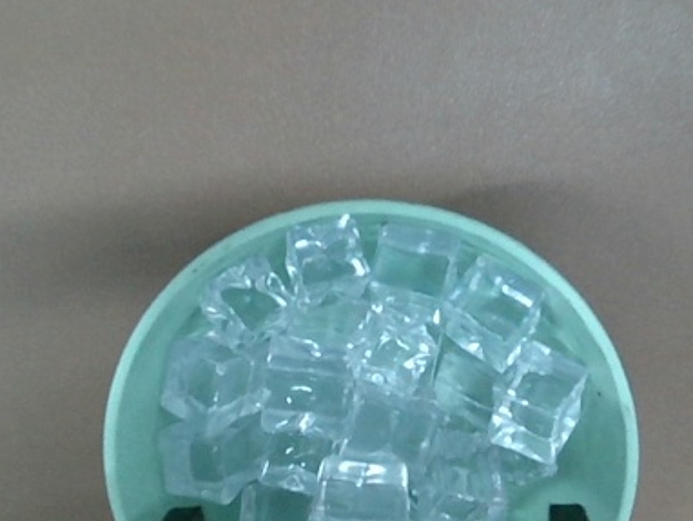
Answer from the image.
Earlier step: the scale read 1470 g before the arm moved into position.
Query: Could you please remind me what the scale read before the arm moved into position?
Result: 1470 g
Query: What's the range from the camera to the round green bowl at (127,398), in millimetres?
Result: About 185 millimetres
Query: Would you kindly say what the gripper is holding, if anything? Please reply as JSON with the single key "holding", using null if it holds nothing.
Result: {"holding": null}
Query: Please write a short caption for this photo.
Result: Clear cubes in a green bowl
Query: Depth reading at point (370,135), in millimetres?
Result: About 215 millimetres
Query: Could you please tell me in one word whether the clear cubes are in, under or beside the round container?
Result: In
